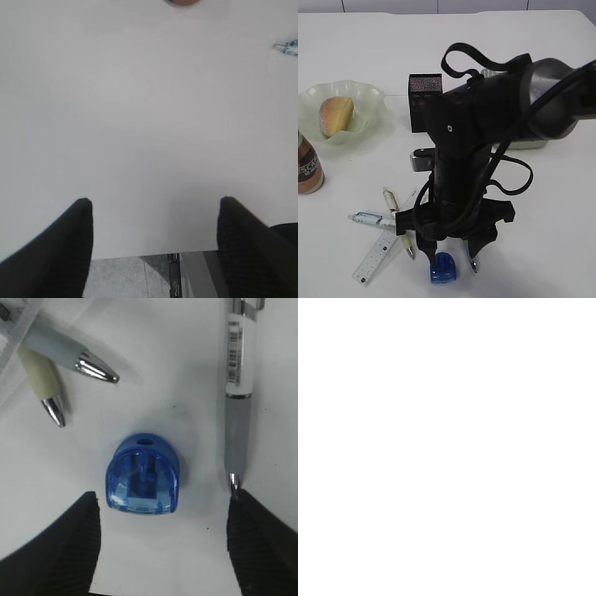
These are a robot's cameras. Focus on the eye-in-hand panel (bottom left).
Question: how much to nudge the hand left or right for the pencil sharpener at column 142, row 475
Answer in millimetres. Reply in plain English.
Answer: Approximately 9mm to the left.

Question: Along the gripper's pointing direction, how far is the fingertip plane from the pencil sharpener at column 142, row 475, in millimetres? Reply in plain English.
Answer: About 27mm, forward only.

